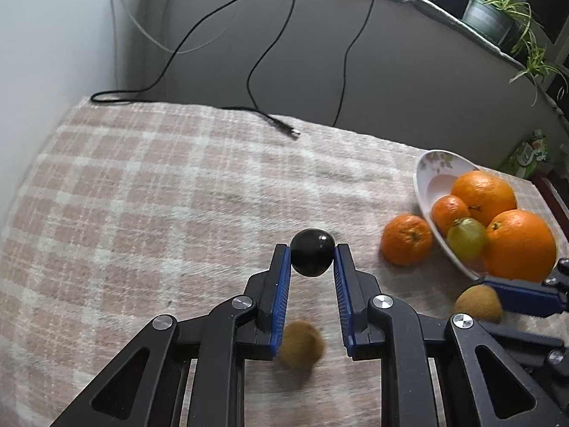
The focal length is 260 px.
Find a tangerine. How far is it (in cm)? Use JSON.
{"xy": [406, 245], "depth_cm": 17.4}
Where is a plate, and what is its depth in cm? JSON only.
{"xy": [428, 173], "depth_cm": 25.1}
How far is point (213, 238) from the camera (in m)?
0.16
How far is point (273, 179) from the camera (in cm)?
21.2
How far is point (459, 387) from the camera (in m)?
0.05
